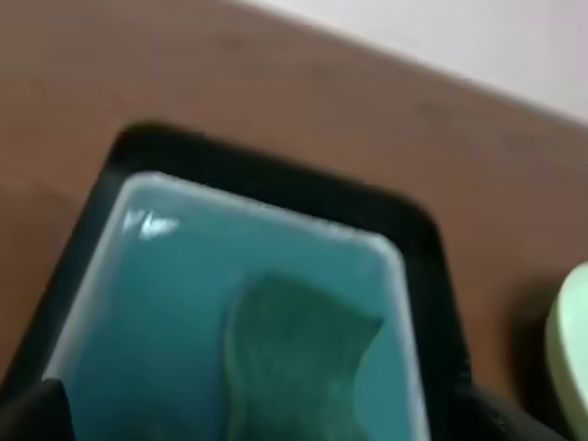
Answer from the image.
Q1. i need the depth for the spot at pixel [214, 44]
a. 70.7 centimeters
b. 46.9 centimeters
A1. b

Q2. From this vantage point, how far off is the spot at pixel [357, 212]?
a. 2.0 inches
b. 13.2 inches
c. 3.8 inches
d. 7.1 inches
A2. b

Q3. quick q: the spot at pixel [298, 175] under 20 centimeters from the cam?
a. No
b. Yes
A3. a

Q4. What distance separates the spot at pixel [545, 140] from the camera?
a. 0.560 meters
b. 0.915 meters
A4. a

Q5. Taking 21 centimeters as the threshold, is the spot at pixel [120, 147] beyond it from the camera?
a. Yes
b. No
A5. a

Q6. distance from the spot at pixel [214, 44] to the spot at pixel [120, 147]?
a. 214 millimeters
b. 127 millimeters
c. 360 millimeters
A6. a

